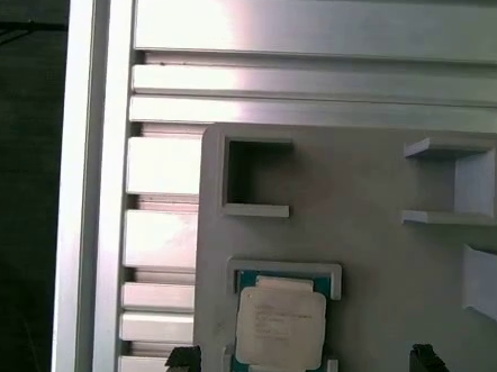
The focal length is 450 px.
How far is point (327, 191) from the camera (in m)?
0.24
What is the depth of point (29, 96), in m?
1.12
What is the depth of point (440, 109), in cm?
24.5
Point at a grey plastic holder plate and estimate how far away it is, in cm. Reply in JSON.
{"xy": [345, 181], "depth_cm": 23.7}
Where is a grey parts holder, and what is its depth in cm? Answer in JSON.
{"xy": [468, 159], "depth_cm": 21.9}
